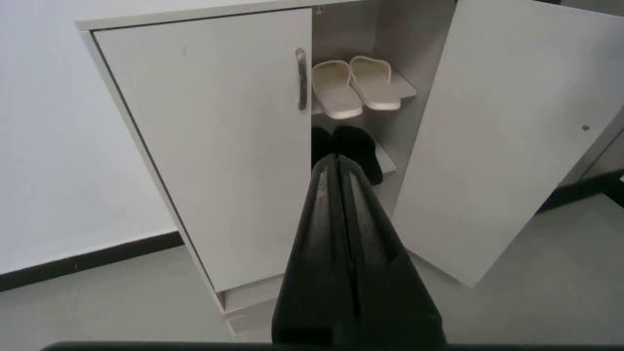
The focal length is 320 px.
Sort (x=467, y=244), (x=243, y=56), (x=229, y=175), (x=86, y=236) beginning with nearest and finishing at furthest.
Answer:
(x=243, y=56) → (x=229, y=175) → (x=467, y=244) → (x=86, y=236)

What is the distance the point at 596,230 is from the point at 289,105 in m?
1.155

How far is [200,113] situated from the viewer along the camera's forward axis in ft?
1.301

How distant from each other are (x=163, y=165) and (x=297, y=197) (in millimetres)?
237

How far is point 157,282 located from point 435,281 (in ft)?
2.538

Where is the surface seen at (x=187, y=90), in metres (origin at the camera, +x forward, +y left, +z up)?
(0.370, 0.141, 0.103)

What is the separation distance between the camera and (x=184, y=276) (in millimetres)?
890

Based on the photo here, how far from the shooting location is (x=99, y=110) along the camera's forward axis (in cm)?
62.0

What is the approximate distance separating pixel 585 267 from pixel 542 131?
0.767 meters

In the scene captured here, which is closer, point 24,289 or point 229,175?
point 229,175

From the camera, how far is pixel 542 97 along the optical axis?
1.421 ft

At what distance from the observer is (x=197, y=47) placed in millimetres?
342

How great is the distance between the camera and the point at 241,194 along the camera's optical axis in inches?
20.55

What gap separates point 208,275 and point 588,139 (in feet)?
2.208

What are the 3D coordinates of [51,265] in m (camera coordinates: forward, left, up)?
(0.848, 0.690, -0.232)

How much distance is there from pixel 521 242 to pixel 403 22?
798 millimetres

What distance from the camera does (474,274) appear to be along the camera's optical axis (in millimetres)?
697

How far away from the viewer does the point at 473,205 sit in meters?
0.601

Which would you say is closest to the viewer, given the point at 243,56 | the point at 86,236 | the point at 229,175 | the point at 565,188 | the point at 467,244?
the point at 243,56

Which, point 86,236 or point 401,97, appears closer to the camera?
point 401,97

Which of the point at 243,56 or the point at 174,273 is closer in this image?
the point at 243,56

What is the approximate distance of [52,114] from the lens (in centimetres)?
59.8

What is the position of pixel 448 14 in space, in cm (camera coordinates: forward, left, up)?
(45.9, -20.1, 23.8)
